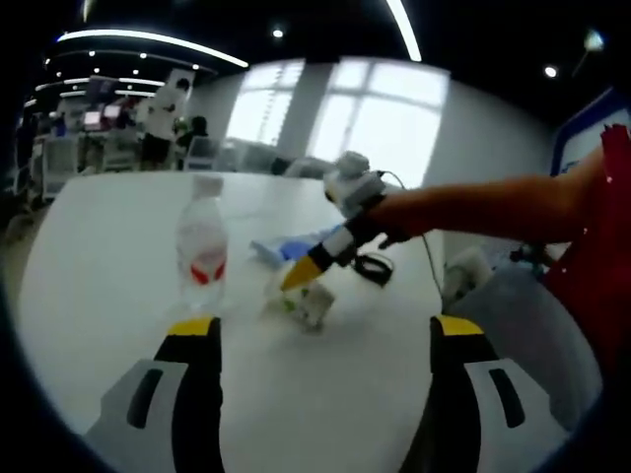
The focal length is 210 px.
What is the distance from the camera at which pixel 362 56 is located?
2327mm

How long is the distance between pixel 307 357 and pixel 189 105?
23.313 ft

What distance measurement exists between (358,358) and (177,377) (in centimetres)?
22.0

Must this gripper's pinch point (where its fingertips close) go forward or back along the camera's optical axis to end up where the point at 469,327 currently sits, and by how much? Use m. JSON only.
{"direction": "back", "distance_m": 0.046}

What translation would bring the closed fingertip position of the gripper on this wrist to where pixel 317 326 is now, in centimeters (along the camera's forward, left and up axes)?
(15.4, 0.6, -8.6)

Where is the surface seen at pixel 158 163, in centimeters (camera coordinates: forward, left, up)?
(208.2, 227.1, 94.0)

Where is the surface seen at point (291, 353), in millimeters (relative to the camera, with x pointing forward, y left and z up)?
(220, 40, -147)

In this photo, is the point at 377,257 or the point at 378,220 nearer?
the point at 378,220

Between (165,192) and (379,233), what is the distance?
2.216 feet

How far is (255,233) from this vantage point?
0.500 meters

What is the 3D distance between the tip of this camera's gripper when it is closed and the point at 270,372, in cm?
13.2

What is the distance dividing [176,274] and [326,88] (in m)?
3.394

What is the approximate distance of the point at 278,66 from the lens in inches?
122.66

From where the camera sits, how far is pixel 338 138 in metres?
2.793

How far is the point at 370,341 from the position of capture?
0.897 feet

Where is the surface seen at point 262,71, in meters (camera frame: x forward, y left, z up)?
(3.326, 1.296, 3.389)

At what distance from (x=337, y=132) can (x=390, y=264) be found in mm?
2692

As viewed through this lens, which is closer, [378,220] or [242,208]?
[378,220]

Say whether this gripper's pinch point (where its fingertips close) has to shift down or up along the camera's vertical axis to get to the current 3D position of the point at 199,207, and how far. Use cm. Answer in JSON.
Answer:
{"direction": "up", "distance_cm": 7.4}

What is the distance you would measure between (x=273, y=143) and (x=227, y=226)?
3339 millimetres

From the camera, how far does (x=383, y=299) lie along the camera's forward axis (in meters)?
0.394

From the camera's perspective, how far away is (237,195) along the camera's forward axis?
741 millimetres

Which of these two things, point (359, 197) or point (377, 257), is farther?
point (377, 257)

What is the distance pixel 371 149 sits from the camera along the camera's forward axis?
2.587 metres

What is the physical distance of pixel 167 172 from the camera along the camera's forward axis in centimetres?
76.4

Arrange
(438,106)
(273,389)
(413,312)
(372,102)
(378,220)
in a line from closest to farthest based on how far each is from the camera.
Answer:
(273,389)
(378,220)
(413,312)
(438,106)
(372,102)

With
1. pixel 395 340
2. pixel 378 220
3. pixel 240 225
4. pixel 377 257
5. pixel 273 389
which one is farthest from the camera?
pixel 377 257
